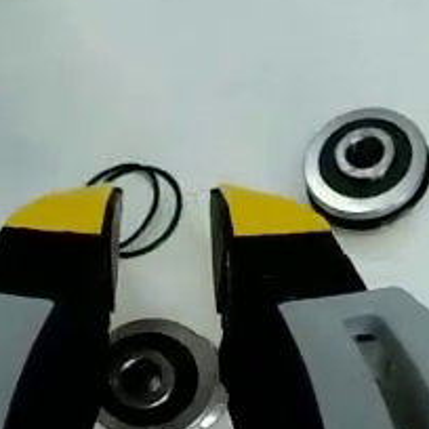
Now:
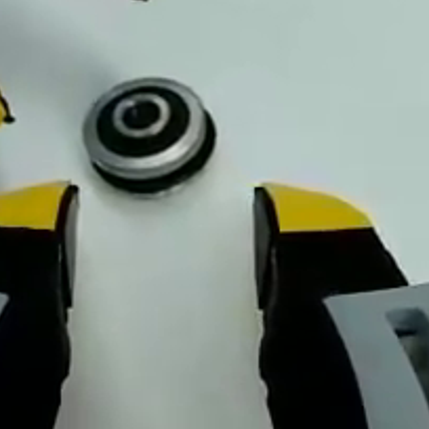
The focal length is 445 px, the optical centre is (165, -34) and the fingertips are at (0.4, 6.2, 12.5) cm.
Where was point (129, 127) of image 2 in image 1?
[351, 165]
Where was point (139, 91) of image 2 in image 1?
[349, 127]
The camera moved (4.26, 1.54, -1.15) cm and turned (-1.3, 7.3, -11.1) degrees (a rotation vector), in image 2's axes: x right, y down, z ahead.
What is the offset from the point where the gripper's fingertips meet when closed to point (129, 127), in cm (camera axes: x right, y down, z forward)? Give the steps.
Same point in image 1: (351, 165)
Lens distortion: too large to triangulate
Estimated depth ≈ 13.7 cm
Right of the camera ≈ -1.2 cm
Down from the camera ≈ 5.2 cm
Offset = (right, down, depth) − fingertips = (-1.2, 5.2, 13.7) − (0.4, 6.2, 12.5) = (-1.6, -1.0, 1.2) cm
If I closed now, would that point be between the fingertips? maybe
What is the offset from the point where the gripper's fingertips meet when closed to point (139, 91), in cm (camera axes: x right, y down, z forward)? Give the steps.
Same point in image 1: (349, 127)
Lens distortion: too large to triangulate
Estimated depth ≈ 15.2 cm
Right of the camera = (x − centre x) × depth / focal length = (139 − 165) × 15.2 / 445 = -0.9 cm
Down from the camera = (y − centre y) × depth / focal length = (91 − (-34)) × 15.2 / 445 = 4.3 cm
Offset = (right, down, depth) − fingertips = (-0.9, 4.3, 15.2) − (0.4, 6.2, 12.5) = (-1.3, -1.9, 2.7) cm
If I closed now, would that point be between the fingertips? no
